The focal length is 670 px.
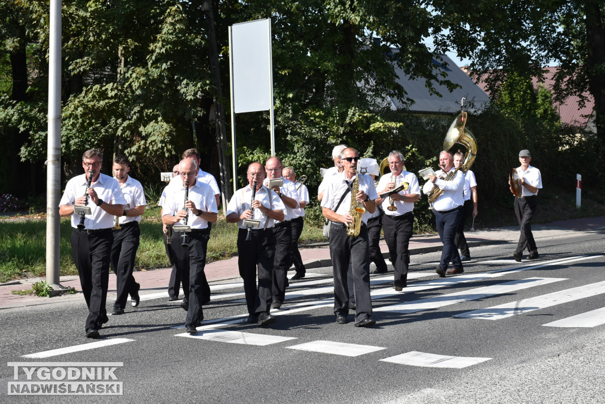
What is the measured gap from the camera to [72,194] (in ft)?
23.6

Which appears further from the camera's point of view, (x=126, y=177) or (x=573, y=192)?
(x=573, y=192)

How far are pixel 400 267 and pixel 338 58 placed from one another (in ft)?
34.5

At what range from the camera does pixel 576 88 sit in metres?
28.3

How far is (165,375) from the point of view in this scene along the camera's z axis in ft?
18.1

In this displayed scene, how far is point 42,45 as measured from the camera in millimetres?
24125

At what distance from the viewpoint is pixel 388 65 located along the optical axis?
64.1 ft

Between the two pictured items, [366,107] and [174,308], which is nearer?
[174,308]

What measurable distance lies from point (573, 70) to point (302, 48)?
14134mm

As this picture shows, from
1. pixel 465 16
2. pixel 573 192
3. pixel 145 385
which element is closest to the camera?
pixel 145 385

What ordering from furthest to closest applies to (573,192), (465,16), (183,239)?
(573,192) > (465,16) > (183,239)

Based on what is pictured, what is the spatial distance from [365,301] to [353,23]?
11.7 m

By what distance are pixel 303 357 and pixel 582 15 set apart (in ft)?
77.6

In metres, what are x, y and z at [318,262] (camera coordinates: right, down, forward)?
(0.30, 1.17, 13.04)

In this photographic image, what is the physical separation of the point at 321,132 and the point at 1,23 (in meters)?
13.8

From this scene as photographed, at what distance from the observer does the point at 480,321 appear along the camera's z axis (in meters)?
7.37

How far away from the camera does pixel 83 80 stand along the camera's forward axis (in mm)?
25938

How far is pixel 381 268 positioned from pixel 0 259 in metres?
6.65

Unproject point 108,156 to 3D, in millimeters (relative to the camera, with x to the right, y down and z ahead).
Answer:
(-7894, -1850, 27344)

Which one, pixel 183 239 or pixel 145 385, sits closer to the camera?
pixel 145 385

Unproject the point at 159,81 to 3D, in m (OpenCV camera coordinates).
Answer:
(-4.28, -3.60, 20.19)

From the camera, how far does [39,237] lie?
45.1 ft

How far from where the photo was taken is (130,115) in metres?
20.9
